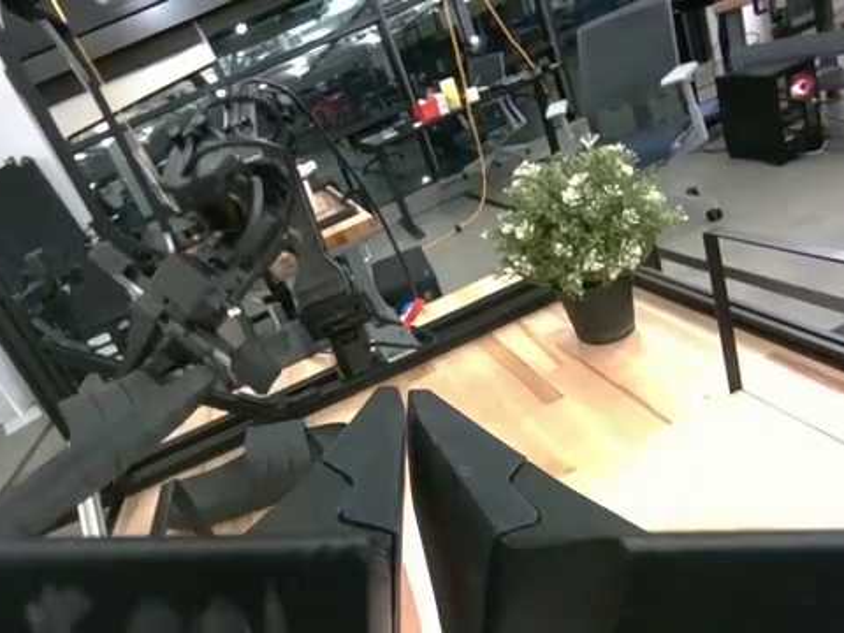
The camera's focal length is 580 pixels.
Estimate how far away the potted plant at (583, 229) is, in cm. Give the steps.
Real span ≈ 15.8 cm
Opposite edges: (556, 290), (621, 146)
Span in pixels = √((621 − 556)² + (290 − 146)²) = 158 px
Depth = focal length × real span ÷ span in pixels = 580 × 15.8 ÷ 158 = 58.0 cm
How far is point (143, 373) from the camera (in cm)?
46.8
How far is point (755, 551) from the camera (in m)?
0.035
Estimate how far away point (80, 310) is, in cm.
190.0
